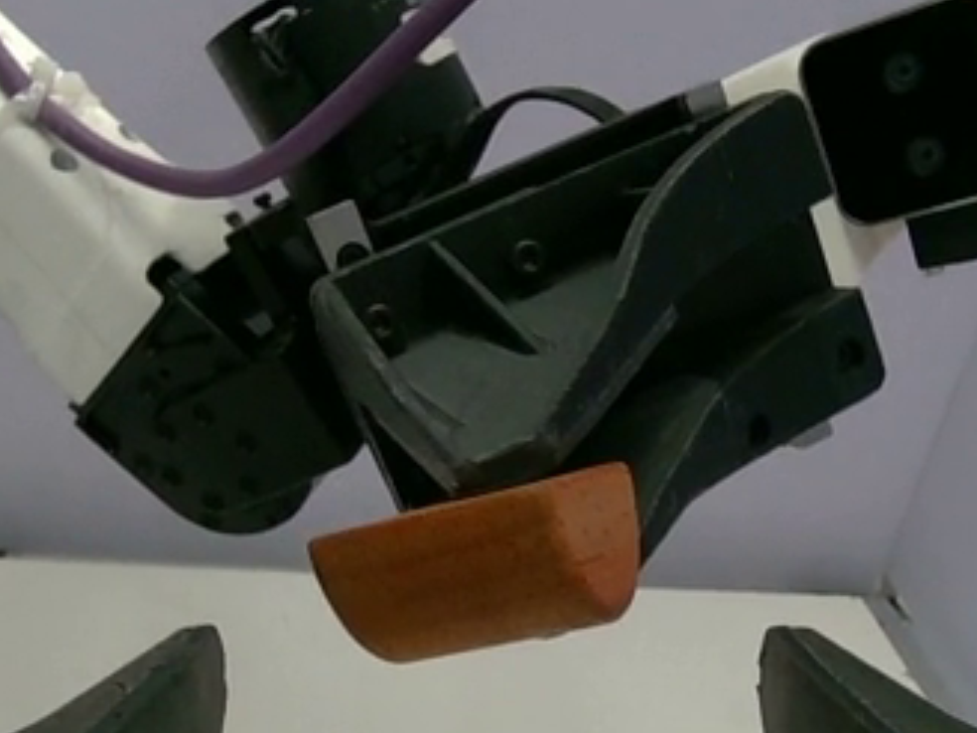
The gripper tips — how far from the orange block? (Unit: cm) about 1.4 cm
